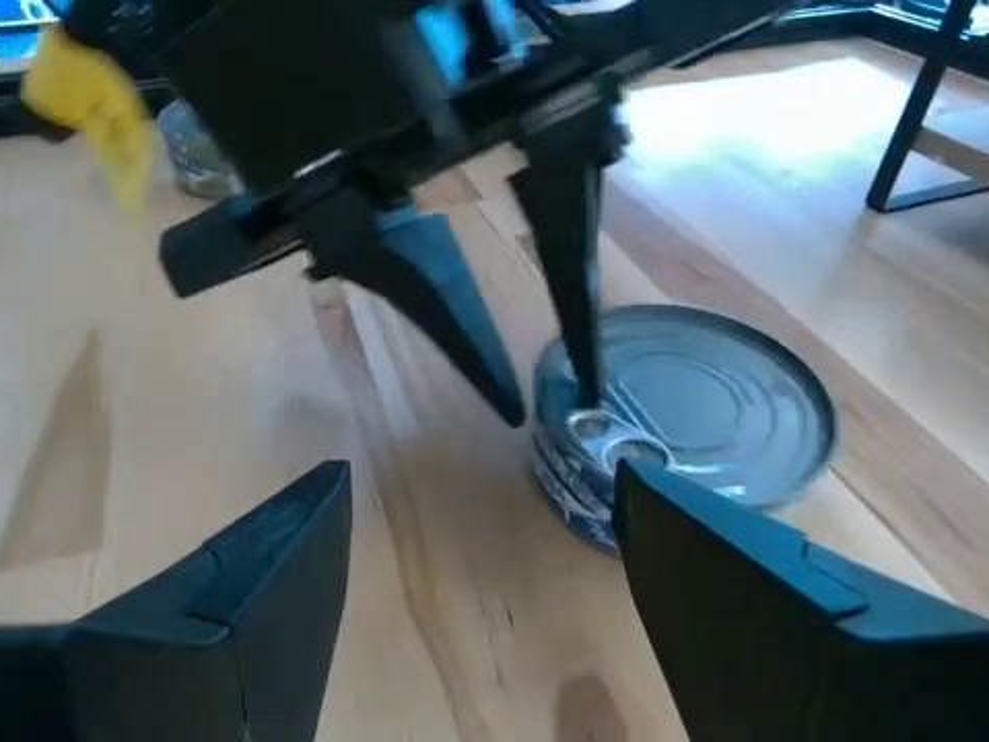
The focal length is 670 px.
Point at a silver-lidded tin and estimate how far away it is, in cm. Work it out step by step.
Position in the image: (715, 405)
Opposite edges: (535, 449), (814, 377)
Size in the image = sqrt((814 - 535)^2 + (449 - 377)^2) = 288 px
Physical size: about 9.1 cm
Distance = focal length * physical size / size in the image = 670 * 9.1 / 288 = 21.2 cm
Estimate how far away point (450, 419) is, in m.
0.235
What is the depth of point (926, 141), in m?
0.309
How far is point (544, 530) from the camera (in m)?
0.199
